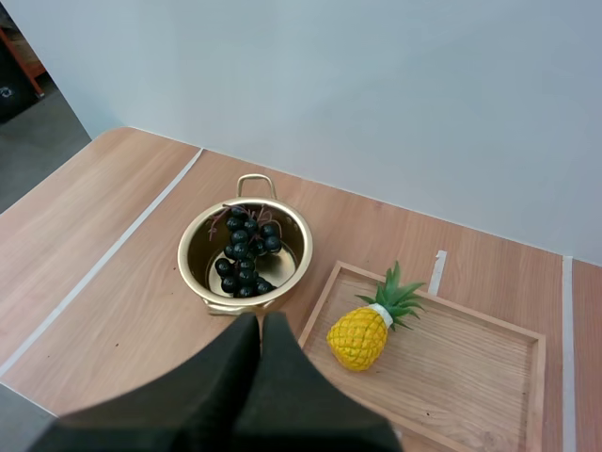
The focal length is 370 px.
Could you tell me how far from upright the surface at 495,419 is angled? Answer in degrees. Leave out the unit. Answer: 89
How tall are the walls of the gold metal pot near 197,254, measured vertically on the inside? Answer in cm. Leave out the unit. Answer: 6.6
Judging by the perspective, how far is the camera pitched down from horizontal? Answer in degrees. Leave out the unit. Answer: 51
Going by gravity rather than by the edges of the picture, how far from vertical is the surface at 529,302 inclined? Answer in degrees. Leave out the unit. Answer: 90
